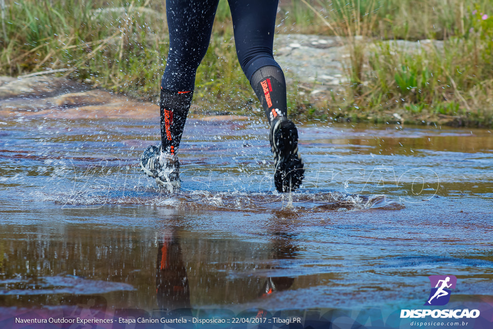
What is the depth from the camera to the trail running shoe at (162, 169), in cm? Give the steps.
Edge pixels: (140, 157), (180, 186)
True size across the line of sight ~ 21.1 cm
Size in the image = sqrt((180 - 140)**2 + (186 - 157)**2) = 49 px
Focal length ~ 1200 px
Depth = focal length * true size / size in the image = 1200 * 21.1 / 49 = 516.7 cm
